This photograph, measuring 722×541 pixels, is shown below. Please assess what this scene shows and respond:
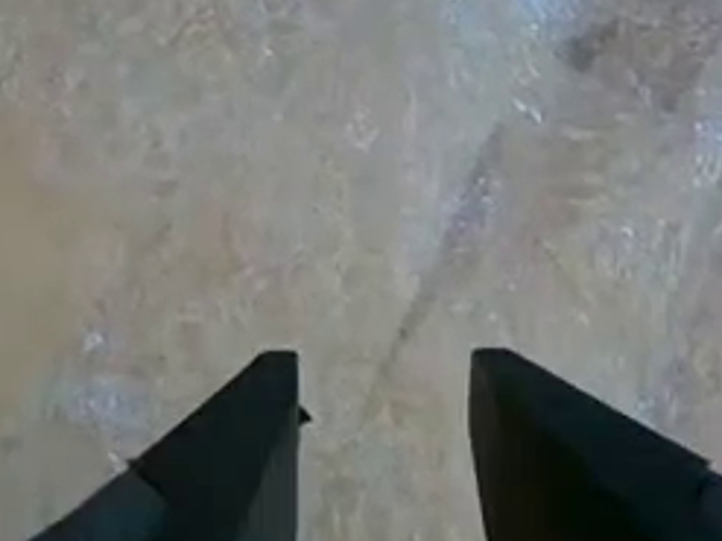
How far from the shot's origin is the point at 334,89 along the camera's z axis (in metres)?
0.165

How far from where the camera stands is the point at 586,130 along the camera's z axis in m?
0.188

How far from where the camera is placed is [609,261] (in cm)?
18.3

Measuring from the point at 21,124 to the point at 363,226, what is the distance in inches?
2.30

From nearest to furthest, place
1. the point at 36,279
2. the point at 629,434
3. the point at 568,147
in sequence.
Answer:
the point at 629,434, the point at 36,279, the point at 568,147

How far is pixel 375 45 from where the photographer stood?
17.0 cm

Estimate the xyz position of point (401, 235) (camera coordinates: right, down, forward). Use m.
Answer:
(0.006, -0.006, 0.164)

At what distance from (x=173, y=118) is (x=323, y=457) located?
0.193 feet

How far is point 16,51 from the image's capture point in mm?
141

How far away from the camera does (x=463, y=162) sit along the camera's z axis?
173mm

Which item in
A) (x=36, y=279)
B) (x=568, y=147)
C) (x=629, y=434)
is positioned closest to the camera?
(x=629, y=434)

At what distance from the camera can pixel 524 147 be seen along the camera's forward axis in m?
0.180

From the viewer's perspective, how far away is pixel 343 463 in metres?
0.151

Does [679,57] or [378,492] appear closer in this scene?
[378,492]

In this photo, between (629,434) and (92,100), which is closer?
(629,434)

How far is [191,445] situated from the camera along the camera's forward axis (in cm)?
7.6

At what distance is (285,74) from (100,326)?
0.177 ft

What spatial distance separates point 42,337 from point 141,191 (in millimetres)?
27

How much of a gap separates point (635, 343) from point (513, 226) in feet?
0.106

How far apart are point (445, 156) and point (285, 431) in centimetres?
9.7

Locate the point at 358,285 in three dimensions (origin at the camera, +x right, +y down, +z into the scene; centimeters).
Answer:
(-0.1, 0.2, 15.9)

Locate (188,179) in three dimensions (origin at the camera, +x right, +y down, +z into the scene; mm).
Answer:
(-28, -15, 149)

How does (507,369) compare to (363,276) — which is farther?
(363,276)
